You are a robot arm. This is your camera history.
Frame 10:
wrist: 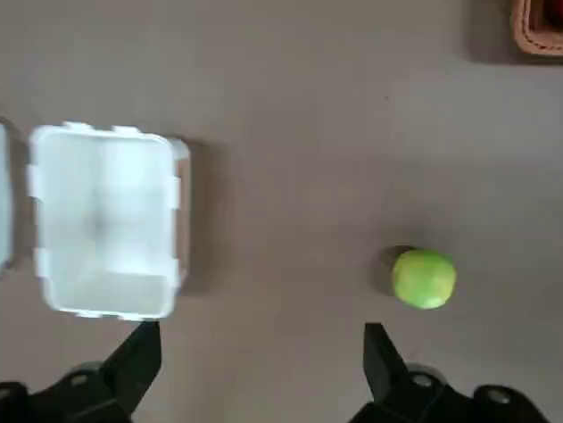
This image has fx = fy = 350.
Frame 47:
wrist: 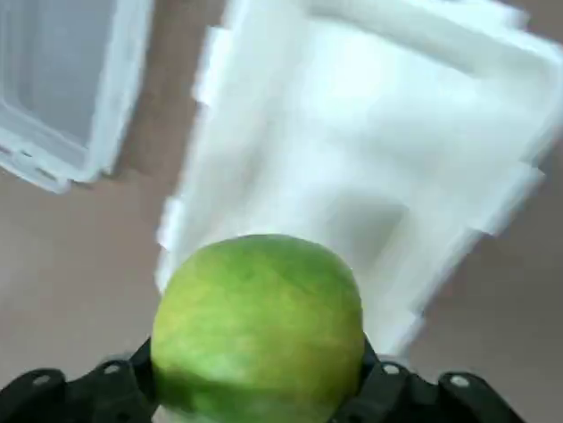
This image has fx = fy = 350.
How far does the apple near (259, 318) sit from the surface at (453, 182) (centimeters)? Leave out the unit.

18.9

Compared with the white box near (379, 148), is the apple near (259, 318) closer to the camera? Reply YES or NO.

YES

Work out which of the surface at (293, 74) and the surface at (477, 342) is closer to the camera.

surface at (293, 74)

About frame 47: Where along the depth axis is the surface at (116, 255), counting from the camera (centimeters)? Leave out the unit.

36.9

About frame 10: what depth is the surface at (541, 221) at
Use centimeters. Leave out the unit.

50.7

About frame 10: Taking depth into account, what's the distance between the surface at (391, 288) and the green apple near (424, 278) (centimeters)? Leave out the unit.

8.4

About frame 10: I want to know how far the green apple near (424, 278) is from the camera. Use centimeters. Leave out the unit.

45.2

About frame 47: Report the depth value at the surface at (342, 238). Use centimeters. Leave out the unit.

29.2

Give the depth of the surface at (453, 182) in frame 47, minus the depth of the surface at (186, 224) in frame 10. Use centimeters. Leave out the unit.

-24.7

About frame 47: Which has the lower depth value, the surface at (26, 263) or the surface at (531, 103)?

surface at (531, 103)

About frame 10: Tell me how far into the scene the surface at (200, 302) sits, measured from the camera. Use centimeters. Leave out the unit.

52.9

